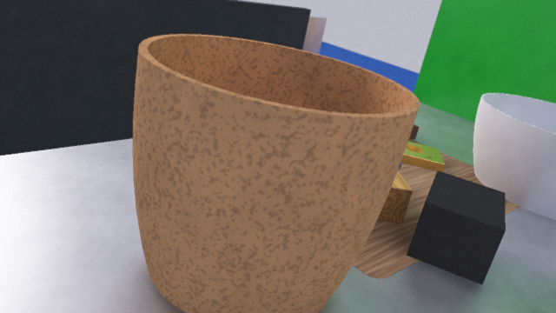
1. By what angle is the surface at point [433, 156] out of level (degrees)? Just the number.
1
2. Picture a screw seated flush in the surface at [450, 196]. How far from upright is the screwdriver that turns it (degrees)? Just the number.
0
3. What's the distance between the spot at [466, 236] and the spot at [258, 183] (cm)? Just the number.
22.6
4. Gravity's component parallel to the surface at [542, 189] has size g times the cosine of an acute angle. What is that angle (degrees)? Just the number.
18
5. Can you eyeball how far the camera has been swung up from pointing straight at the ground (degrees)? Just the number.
69
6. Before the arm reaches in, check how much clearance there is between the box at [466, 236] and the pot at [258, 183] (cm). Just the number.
6.8
